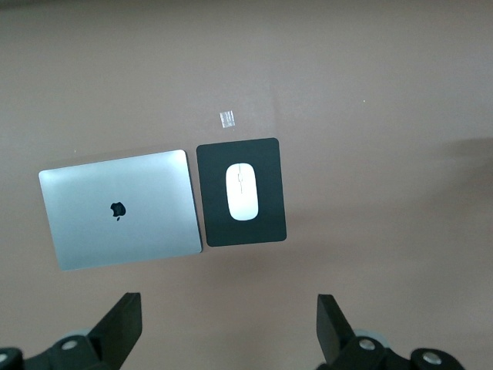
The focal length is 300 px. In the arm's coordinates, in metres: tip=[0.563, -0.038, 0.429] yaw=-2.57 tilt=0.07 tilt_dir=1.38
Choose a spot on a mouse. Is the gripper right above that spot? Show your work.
Mouse: at (242, 191)
Going straight down, the gripper lands at: (253, 189)
Error right in the image ≈ -0.023 m
Error up in the image ≈ -0.003 m
Image right, in the arm's axes = (cos(yaw), sin(yaw)) = (cos(-2.57), sin(-2.57)) = (-0.841, -0.541)
Image up, in the arm's axes = (-sin(yaw), cos(yaw)) = (0.541, -0.841)
Move = error right · image right + error up · image up = -0.023 · (-0.841, -0.541) + (-0.003) · (0.541, -0.841) = (0.018, 0.015) m
Target = tip + move = (0.563, -0.038) + (0.018, 0.015) = (0.581, -0.023) m
Length of the move = √(0.018² + 0.015²) = 0.023 m
Lined up (within 0.02 m)? 0.023 ≥ 0.02, so no
